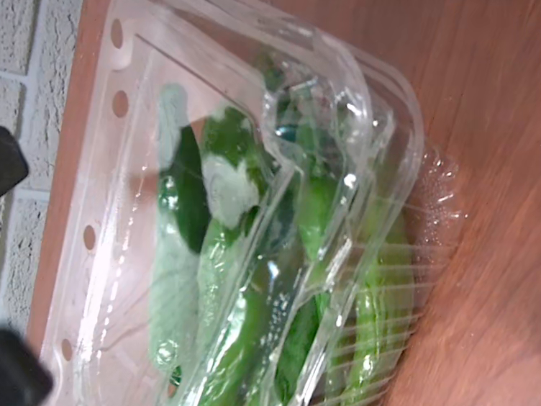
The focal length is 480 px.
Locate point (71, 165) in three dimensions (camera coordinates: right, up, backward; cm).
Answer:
(-17.3, 2.8, -52.2)

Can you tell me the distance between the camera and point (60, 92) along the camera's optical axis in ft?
1.98

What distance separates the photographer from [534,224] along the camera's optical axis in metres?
0.12

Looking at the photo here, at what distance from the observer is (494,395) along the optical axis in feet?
0.40

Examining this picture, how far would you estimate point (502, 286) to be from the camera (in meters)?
0.12

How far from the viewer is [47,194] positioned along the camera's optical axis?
0.62 meters

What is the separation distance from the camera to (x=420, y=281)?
5.68 inches

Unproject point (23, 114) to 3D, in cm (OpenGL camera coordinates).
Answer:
(-23.9, 7.9, -59.9)

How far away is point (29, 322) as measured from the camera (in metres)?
0.66

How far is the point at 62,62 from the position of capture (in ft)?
1.96

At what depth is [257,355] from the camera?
0.521 ft

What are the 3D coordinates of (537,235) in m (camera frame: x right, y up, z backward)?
(0.071, -0.007, -0.116)
